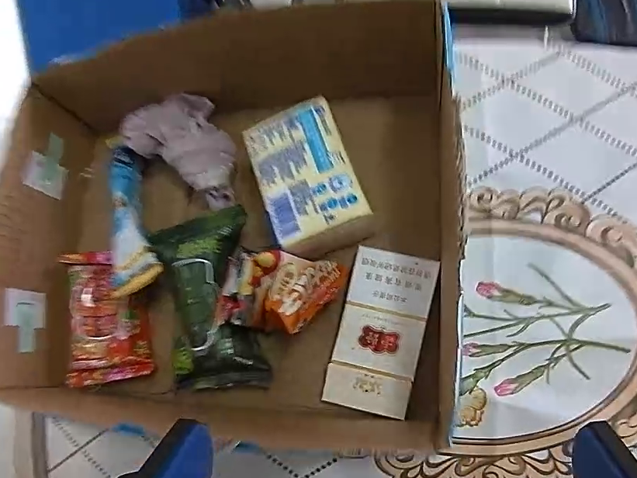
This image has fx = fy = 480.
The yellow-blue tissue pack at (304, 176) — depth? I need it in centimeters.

I'd say 28.9 cm.

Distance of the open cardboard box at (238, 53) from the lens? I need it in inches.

I'd say 11.3 in.

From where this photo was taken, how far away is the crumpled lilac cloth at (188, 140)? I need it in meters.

It's about 0.314 m away.

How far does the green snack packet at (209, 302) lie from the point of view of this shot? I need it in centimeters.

The depth is 28.9 cm.

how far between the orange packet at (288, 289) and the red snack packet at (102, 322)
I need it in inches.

Estimated: 6.2 in.

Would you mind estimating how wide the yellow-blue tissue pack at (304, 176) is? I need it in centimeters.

Looks like 6.0 cm.

